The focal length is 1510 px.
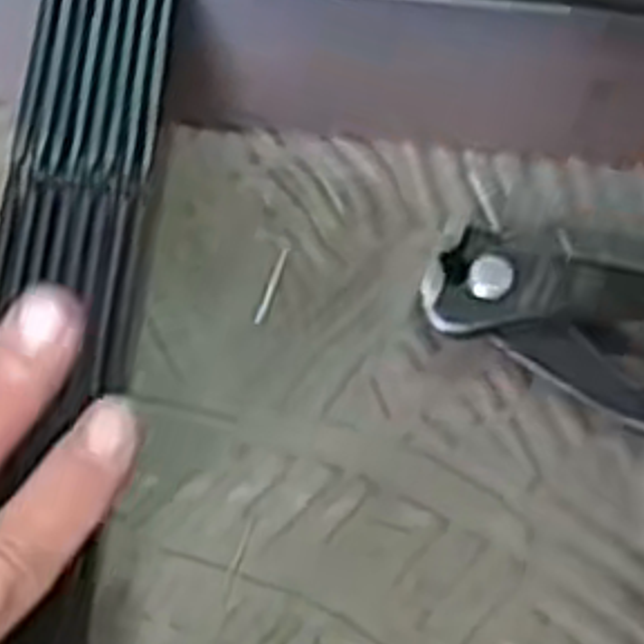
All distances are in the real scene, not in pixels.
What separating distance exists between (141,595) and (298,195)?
0.105 m

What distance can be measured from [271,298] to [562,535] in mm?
84

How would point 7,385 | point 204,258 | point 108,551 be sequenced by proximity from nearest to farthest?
point 7,385 < point 108,551 < point 204,258

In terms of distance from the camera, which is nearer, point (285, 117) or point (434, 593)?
point (434, 593)

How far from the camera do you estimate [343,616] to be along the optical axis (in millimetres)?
318

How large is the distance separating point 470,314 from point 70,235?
9.1cm

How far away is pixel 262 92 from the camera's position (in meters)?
0.367

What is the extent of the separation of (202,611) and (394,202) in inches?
4.33

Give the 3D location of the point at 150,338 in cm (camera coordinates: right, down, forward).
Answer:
(-3.9, 0.4, 34.3)

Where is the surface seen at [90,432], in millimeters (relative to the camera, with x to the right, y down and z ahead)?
(-43, 21, 278)

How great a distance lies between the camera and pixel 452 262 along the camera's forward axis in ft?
1.123

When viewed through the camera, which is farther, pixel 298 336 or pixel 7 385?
pixel 298 336

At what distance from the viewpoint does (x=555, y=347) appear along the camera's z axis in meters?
0.339

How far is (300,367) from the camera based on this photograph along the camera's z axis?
34.1 cm

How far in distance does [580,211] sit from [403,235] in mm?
44

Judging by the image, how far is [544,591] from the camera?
1.060ft

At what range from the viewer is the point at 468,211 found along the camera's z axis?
36.3 cm

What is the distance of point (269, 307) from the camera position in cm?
34.7

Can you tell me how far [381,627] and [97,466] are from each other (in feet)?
0.253

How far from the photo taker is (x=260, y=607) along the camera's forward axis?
1.041 feet

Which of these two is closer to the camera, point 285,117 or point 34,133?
point 34,133

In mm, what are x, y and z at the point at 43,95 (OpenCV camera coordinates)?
(-63, -51, 340)

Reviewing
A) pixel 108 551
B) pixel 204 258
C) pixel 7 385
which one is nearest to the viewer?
pixel 7 385
